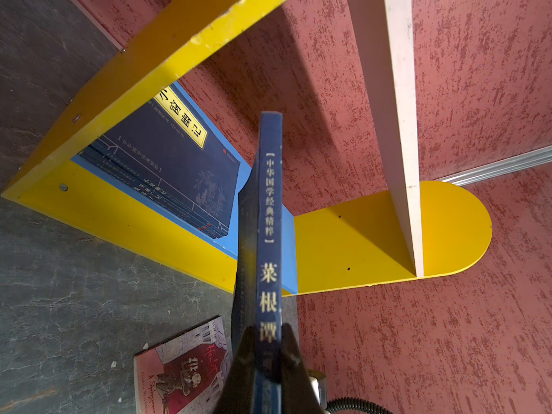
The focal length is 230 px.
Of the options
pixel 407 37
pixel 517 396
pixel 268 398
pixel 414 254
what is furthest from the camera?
pixel 517 396

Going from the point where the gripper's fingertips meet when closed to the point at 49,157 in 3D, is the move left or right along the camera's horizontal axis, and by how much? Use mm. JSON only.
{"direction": "left", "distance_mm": 201}

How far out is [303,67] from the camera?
1.706 ft

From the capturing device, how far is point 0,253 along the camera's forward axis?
24.0cm

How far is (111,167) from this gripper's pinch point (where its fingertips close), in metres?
0.210

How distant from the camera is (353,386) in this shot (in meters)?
0.761

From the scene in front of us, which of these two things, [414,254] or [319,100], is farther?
[319,100]

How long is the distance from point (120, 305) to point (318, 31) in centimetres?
57.2

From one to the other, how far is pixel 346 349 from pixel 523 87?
0.839 metres

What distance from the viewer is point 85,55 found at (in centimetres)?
38.1

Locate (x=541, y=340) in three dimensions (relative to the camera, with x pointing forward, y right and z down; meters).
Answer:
(0.628, 0.679, 0.318)

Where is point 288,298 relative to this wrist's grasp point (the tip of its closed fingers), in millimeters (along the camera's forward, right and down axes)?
(743, 48, 254)

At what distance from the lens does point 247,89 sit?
55.9cm

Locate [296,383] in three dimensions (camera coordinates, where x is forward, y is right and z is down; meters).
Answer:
(0.066, 0.006, 0.046)

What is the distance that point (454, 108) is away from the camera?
624mm

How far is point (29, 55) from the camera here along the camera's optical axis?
30.8 centimetres

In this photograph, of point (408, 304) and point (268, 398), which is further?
point (408, 304)

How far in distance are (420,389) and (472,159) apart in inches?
27.11

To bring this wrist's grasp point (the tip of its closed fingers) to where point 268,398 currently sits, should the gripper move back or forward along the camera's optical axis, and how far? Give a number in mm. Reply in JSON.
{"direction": "back", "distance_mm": 20}

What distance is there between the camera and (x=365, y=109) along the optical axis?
61.6cm

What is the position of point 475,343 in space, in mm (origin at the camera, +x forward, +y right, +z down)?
(678, 558, 358)

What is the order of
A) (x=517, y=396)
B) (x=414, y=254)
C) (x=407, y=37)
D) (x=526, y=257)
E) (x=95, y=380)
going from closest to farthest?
1. (x=407, y=37)
2. (x=95, y=380)
3. (x=414, y=254)
4. (x=517, y=396)
5. (x=526, y=257)

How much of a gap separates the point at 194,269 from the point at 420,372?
2.359ft

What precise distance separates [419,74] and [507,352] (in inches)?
27.94

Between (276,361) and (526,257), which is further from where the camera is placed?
(526,257)

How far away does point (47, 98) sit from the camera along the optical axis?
31.4cm

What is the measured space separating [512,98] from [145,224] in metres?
0.888
